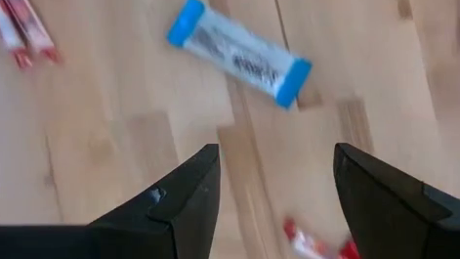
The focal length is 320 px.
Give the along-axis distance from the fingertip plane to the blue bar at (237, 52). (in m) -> 0.106 m.
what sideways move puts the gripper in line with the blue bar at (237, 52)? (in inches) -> Left 0.9 in.
